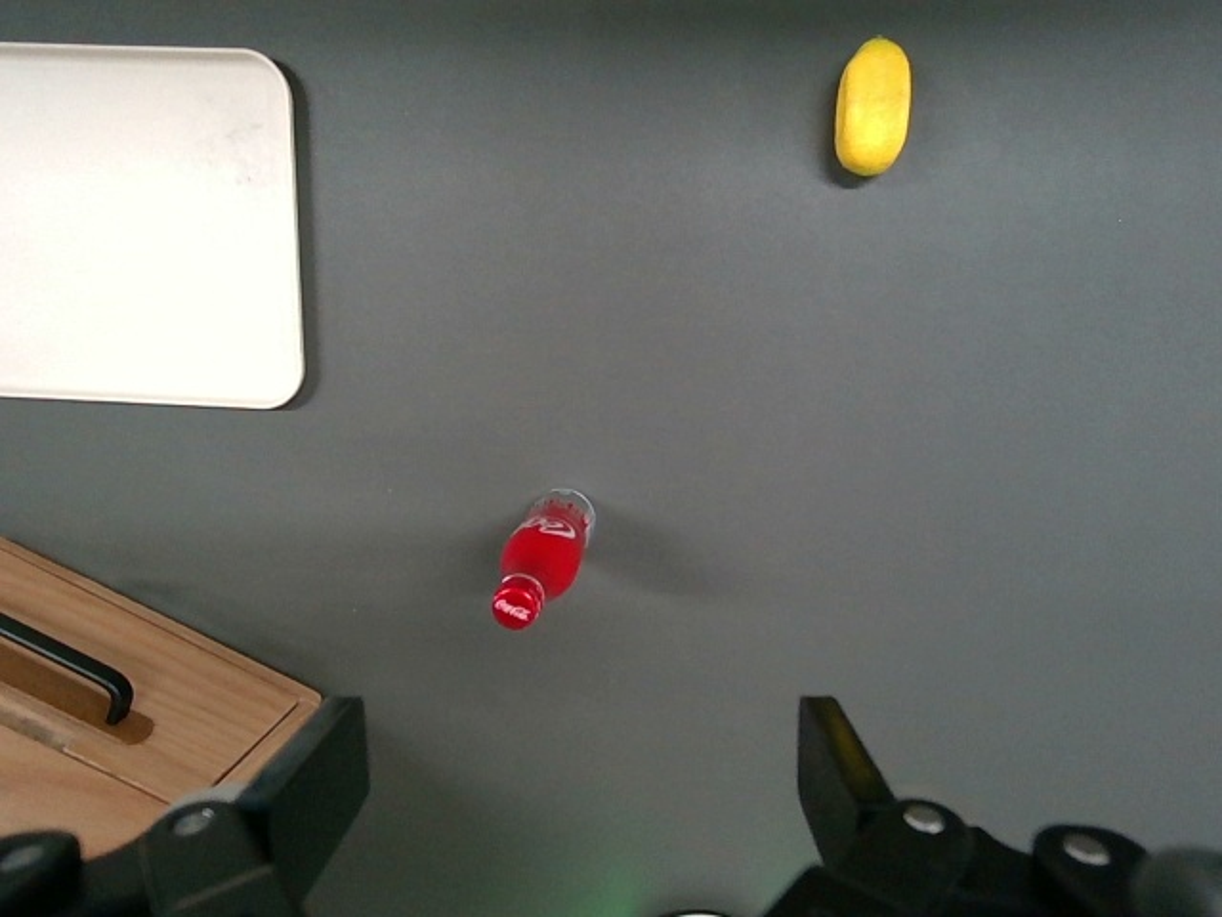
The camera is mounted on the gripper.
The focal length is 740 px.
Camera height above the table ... 22.8 in
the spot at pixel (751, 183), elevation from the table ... 0.0 in
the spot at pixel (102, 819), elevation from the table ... 7.8 in
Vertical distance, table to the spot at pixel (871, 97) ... 2.6 in
